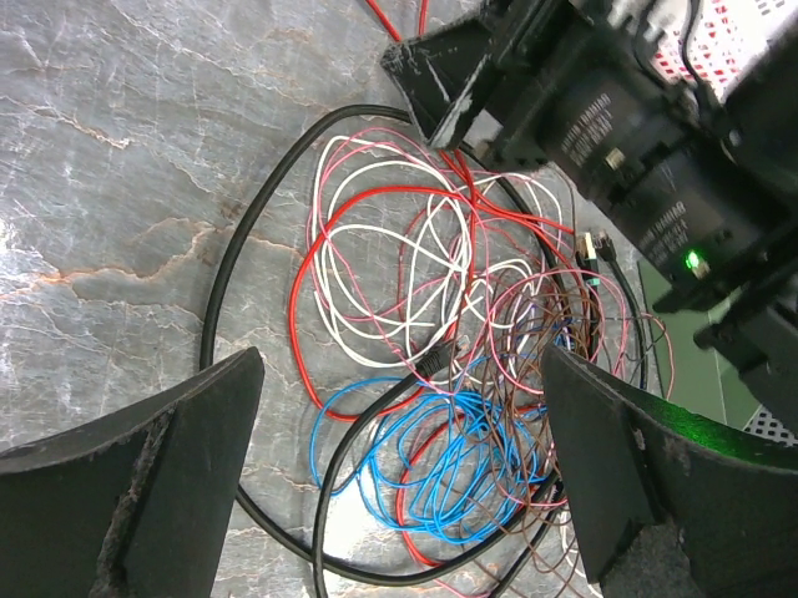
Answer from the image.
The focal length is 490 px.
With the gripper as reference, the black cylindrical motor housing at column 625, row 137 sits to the right.
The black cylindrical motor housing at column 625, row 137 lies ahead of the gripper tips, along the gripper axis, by 102mm.
